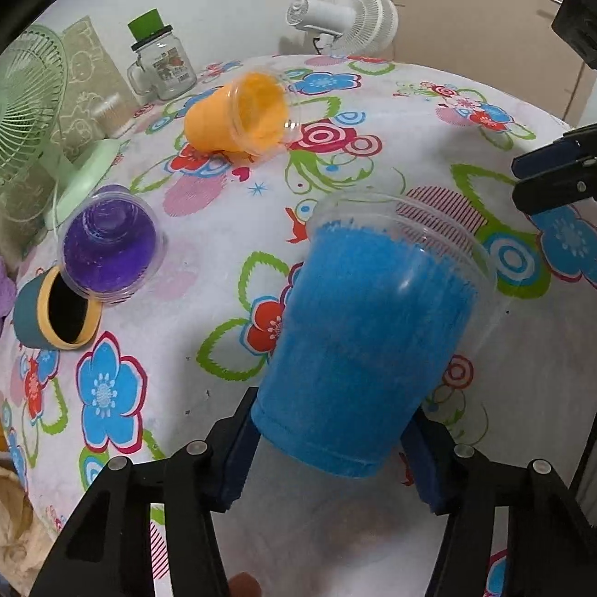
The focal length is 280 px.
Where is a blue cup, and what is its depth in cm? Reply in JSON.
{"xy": [391, 283], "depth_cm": 7.3}
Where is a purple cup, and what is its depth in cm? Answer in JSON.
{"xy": [113, 243], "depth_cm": 19.0}
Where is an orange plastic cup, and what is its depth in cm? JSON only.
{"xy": [251, 117], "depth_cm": 20.4}
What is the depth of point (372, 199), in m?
0.166
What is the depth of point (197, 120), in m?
0.165
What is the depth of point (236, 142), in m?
0.164
